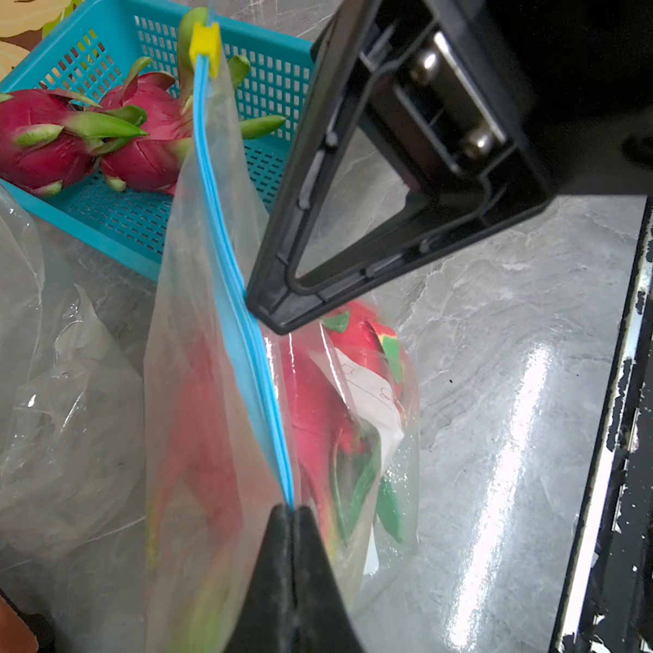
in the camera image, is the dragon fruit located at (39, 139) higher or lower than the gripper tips The dragon fruit located at (39, 139) is higher in the camera image.
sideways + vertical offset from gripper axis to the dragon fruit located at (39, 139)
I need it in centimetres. The gripper should go 21.4 centimetres to the left and 7.8 centimetres up.
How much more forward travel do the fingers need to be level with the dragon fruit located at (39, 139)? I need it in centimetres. Close to 28.4 centimetres.
